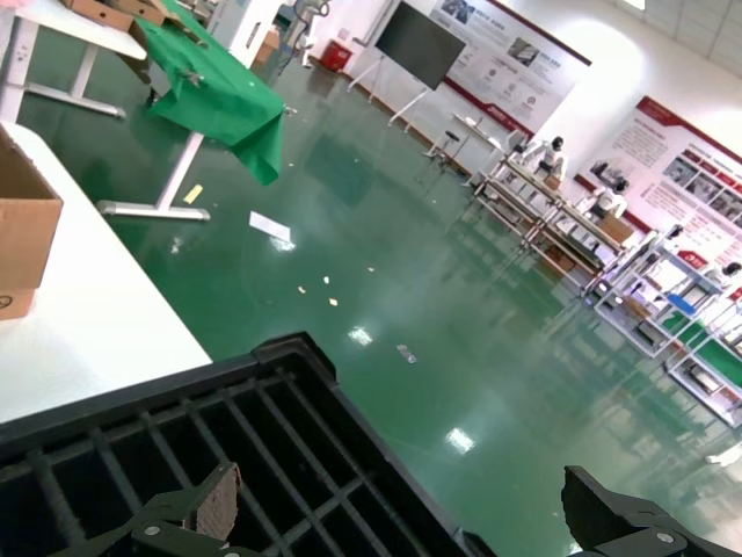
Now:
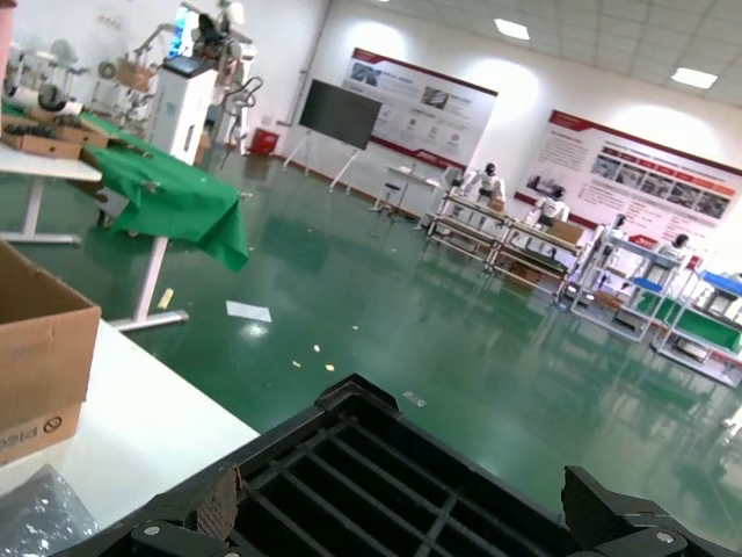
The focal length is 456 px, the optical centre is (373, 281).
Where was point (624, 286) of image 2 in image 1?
[657, 298]
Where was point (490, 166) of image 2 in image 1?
[559, 140]
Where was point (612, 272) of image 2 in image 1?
[649, 281]
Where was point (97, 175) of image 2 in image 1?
[142, 54]
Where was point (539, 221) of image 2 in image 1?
[591, 210]
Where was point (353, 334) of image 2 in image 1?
[366, 275]
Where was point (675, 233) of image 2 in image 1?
[729, 260]
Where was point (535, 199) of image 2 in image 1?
[594, 186]
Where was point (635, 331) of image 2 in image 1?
[653, 346]
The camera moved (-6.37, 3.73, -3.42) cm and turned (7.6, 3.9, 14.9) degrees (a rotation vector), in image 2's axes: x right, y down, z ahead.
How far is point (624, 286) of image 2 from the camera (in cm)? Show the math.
In image 1: (657, 298)
Lens distortion: small
With the camera's turn undone = (657, 298) rotated by (-7.6, -3.9, -14.9) degrees = (619, 289)
Disparity in x = 619 - 624 = -5 px, too small to triangulate
Depth by eye ≈ 563.2 cm
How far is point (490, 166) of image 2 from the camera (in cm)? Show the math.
In image 1: (559, 140)
Lens distortion: small
With the camera's turn undone = (559, 140) rotated by (-7.6, -3.9, -14.9) degrees = (486, 170)
Disparity in x = 486 - 490 = -4 px, too small to triangulate
Depth by eye ≈ 620.5 cm
